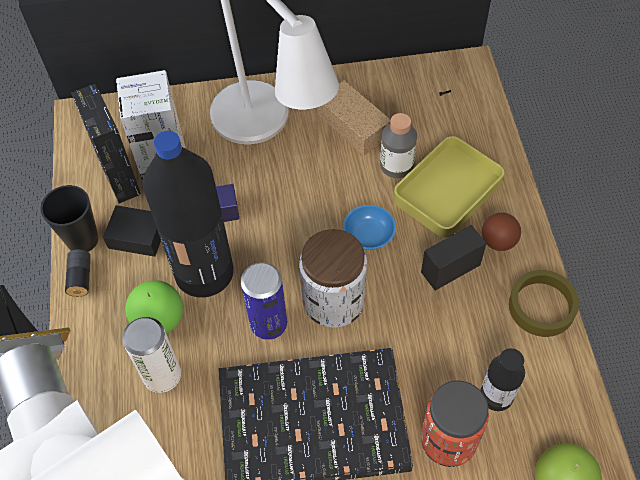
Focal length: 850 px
How much larger is the depth of the box at (x=354, y=118) than that of the jar at (x=454, y=423) in m? Answer in a sentence. Answer: From the camera, the box at (x=354, y=118) is more distant than the jar at (x=454, y=423) by 0.35m.
Please give distance of the cup at (x=67, y=211) from the jar at (x=454, y=423). (in m) Answer in a sentence. Answer: Measured point to point, the cup at (x=67, y=211) and the jar at (x=454, y=423) are 0.65m apart.
Say the depth of the cup at (x=67, y=211). (in m) Answer in a sentence. Answer: The estimated depth of the cup at (x=67, y=211) from the camera is 1.26m.
Guess how far the battery at (x=77, y=273) is from the lens. (in m) Answer in a sentence. Answer: As far as I can tell, the battery at (x=77, y=273) is 1.22m from the camera.
How far is the surface at (x=136, y=471) from where the picture was taken in m? Answer in a sentence. Answer: The camera sees the surface at (x=136, y=471) at a depth of 0.70m.
camera distance: the surface at (x=278, y=120) less than the surface at (x=506, y=355)? Reply YES or NO. Answer: NO
Straight-line distance, the surface at (x=248, y=272) to the surface at (x=278, y=120) in m? Answer in a sentence. Answer: The Euclidean distance from the surface at (x=248, y=272) to the surface at (x=278, y=120) measures 0.36m.
What is the distance between the camera and the surface at (x=175, y=317) in m? Answer in a sentence. Answer: Relative to the camera, the surface at (x=175, y=317) sits at a depth of 1.17m.
